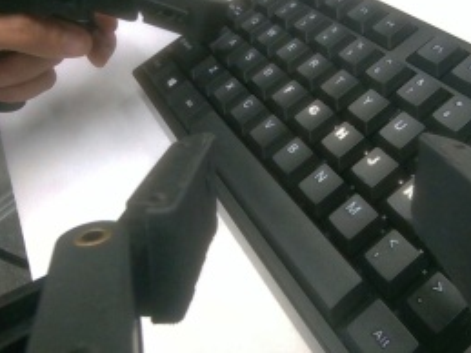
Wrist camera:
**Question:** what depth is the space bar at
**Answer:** ~13.0 centimeters

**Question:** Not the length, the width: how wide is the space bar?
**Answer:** ~1.7 centimeters

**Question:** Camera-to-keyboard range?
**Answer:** ~18.8 centimeters

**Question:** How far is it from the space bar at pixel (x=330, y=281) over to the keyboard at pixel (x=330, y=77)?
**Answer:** ~9.5 centimeters

